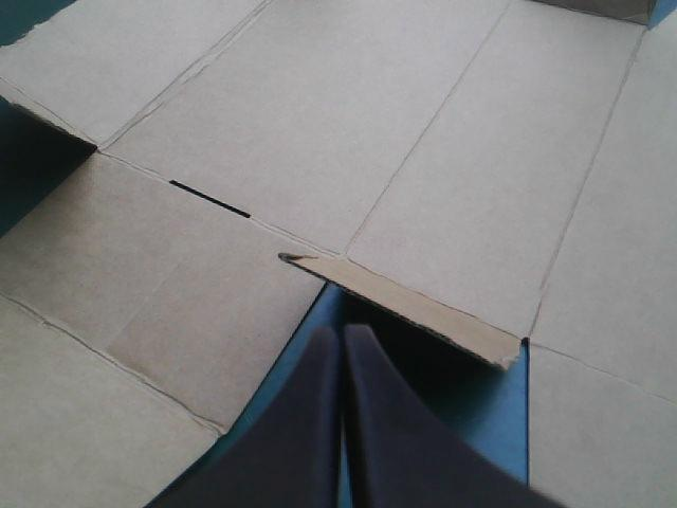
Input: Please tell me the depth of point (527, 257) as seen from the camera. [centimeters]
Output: Point (527, 257) sits about 27.4 centimeters away.
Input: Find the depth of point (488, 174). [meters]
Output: Depth: 0.311 meters.
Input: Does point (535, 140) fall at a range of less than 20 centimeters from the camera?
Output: no
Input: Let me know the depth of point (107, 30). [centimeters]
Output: The camera is 43.1 centimeters from point (107, 30).
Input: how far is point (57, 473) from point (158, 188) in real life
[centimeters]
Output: Estimated: 16.1 centimeters.
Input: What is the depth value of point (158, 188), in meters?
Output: The depth is 0.323 meters.
